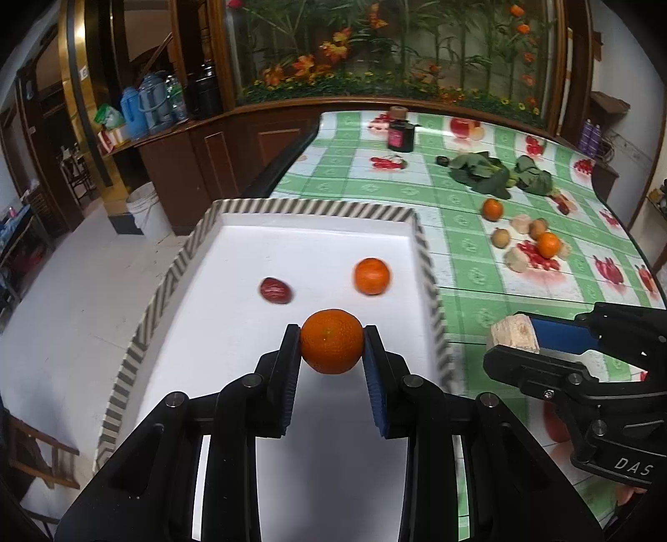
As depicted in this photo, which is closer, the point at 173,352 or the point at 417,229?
the point at 173,352

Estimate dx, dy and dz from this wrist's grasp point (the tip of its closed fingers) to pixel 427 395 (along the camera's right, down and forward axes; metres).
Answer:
(0.031, 0.004, -0.060)

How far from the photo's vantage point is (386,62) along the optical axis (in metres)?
0.937

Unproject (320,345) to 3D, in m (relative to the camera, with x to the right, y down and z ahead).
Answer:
(-0.004, 0.031, 0.108)

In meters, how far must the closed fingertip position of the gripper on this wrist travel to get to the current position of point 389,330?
0.086

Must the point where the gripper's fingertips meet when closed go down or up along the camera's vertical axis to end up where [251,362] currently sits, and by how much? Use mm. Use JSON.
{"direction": "down", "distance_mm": 35}

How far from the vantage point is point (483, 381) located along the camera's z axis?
0.536ft

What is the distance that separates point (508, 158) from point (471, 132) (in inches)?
4.45

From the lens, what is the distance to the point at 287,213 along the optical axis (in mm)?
276

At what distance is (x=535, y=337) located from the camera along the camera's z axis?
0.097 meters

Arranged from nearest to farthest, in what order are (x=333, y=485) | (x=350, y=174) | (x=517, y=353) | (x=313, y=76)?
1. (x=517, y=353)
2. (x=333, y=485)
3. (x=350, y=174)
4. (x=313, y=76)

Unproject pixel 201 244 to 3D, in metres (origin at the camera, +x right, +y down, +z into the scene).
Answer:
(-0.136, -0.030, 0.247)

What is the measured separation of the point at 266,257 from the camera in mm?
258

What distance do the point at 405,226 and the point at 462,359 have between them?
0.153m

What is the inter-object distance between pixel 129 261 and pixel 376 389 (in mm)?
2047

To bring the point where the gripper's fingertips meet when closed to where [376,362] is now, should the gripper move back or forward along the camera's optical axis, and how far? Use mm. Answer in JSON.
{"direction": "back", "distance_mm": 38}

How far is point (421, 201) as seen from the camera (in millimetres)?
336

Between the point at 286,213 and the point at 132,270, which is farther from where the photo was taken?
the point at 132,270

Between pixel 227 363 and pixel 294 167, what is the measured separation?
349 millimetres

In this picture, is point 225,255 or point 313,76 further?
point 313,76

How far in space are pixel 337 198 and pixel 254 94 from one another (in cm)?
119.1

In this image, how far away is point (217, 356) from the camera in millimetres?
184

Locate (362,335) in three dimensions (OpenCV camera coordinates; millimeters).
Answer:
(15, 29, 116)

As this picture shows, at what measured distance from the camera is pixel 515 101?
895mm

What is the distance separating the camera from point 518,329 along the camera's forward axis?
0.101 metres

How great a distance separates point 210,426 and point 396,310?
0.178m

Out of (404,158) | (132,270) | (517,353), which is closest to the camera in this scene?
(517,353)
